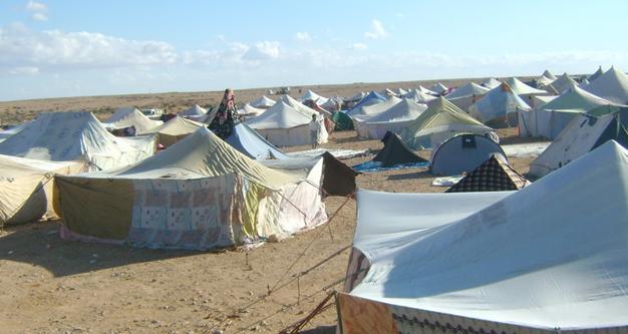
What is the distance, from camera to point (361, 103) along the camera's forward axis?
4809 cm

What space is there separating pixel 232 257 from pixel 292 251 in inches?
45.0

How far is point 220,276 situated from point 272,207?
9.06 ft

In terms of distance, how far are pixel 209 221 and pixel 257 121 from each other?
73.0 ft

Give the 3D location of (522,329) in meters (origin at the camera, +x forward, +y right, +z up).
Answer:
(5.02, 1.49, -1.16)

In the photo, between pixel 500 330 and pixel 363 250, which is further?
pixel 363 250

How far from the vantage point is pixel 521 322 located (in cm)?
507

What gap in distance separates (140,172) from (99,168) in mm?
7055

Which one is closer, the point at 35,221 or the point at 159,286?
the point at 159,286

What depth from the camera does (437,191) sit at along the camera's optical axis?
19.0m

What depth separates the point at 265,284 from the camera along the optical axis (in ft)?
37.2

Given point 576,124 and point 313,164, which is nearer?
point 313,164

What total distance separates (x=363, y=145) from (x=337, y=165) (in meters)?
14.1

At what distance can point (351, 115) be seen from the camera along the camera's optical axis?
4162cm

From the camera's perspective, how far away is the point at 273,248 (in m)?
13.6

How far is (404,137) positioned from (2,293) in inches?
771

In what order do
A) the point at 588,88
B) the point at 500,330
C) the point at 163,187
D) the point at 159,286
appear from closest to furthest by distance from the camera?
the point at 500,330
the point at 159,286
the point at 163,187
the point at 588,88

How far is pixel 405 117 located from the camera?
112ft

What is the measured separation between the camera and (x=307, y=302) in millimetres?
10305

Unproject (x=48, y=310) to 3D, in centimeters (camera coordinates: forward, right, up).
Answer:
(1059, -400, -216)

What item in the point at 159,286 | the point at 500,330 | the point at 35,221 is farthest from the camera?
the point at 35,221

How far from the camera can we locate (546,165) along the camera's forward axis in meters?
20.3

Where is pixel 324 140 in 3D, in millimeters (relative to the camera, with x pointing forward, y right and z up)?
(35875, 537, 1331)
